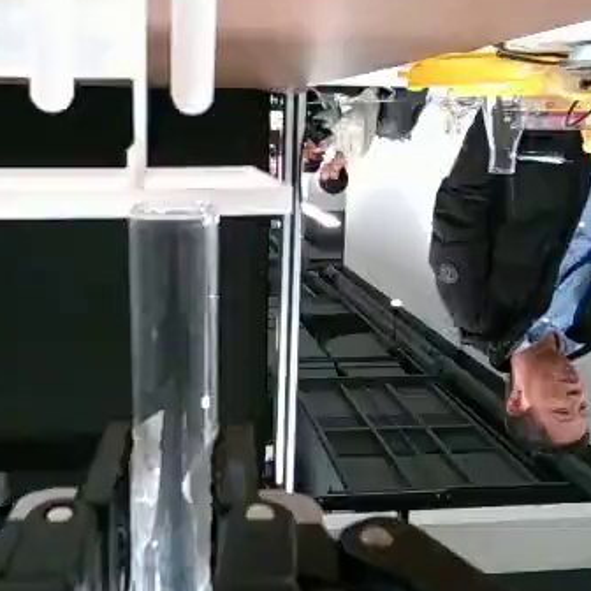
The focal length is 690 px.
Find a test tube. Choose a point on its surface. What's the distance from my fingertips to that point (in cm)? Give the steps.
Where the fingertips would meet: pixel (181, 459), depth: about 15.6 cm
Test tube: pixel (173, 241), depth: about 13.5 cm
Ahead = object depth - fingertip depth = 13.5 - 15.6 = -2.1 cm
Right of the fingertips: about -0.1 cm
Down from the fingertips: about -5.0 cm
Total distance = sqrt(ahead^2 + right^2 + down^2) = sqrt((-2.1)^2 + (-0.1)^2 + (-5.0)^2) = 5.4 cm
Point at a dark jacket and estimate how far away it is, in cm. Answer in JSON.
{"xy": [502, 233], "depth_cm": 141.5}
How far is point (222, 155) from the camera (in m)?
1.394
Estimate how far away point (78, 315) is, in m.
1.406
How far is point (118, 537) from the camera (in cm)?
12.8
